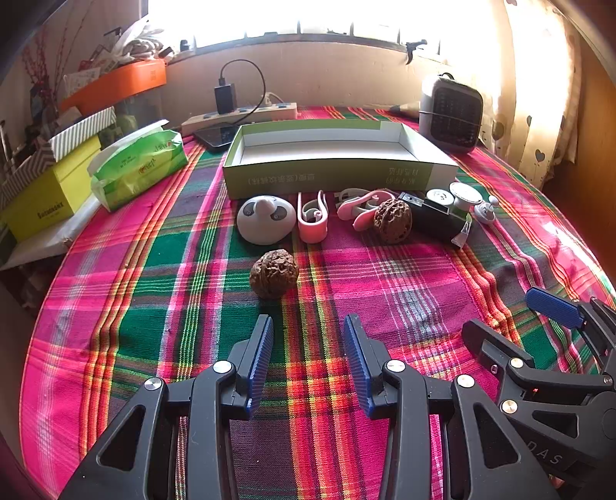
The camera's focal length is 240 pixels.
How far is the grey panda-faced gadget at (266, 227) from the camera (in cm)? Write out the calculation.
True size ≈ 3.6 cm
Edge pixels: (266, 195), (266, 245)
Apparent size = 245 − 195 = 50 px
Distance = focal length × true size / apparent size = 240 × 3.6 / 50 = 17.3 cm
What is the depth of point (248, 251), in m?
0.17
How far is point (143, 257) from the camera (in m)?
0.17
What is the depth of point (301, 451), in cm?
8.2
